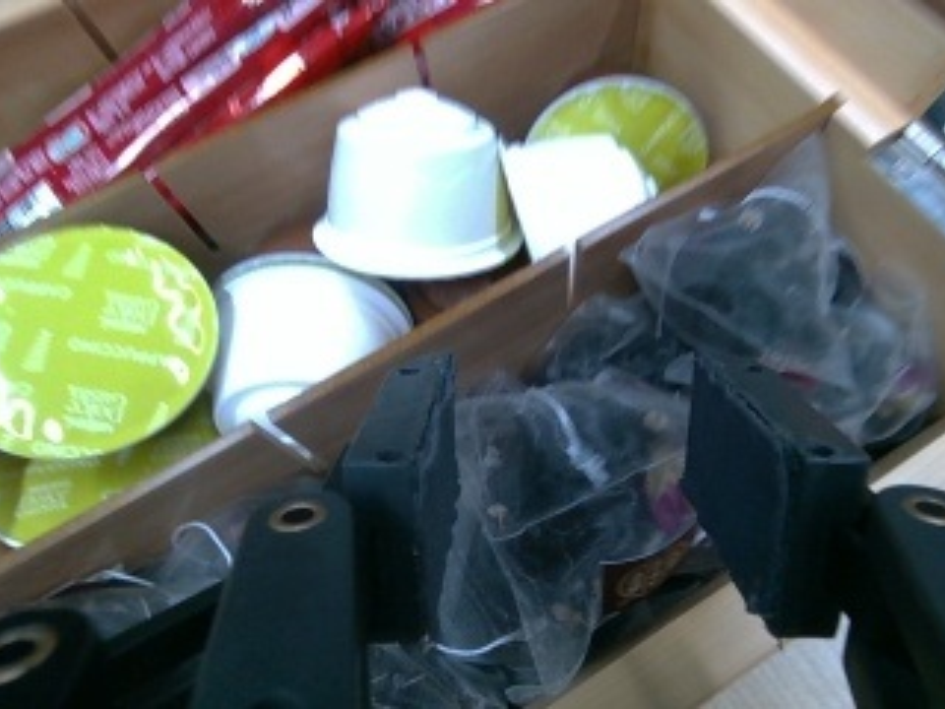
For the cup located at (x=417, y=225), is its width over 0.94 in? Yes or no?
yes
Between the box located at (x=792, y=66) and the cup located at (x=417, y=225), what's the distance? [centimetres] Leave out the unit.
9.3
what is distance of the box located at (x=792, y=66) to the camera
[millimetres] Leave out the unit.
146
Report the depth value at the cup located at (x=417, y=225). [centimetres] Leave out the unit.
14.5
